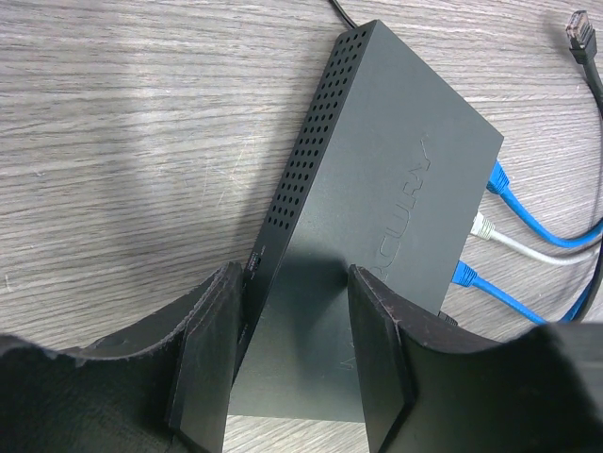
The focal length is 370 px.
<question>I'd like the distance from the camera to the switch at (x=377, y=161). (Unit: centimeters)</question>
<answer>14.8 centimeters from the camera.</answer>
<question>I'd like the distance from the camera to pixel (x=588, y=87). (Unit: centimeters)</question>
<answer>27.2 centimeters from the camera.</answer>
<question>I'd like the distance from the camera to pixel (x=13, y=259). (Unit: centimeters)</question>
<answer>11.4 centimeters from the camera.</answer>
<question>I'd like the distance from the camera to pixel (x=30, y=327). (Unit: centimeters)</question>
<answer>12.0 centimeters from the camera.</answer>
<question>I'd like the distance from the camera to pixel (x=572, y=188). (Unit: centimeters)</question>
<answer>28.8 centimeters from the camera.</answer>
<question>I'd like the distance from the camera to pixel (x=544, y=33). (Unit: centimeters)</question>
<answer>23.2 centimeters from the camera.</answer>
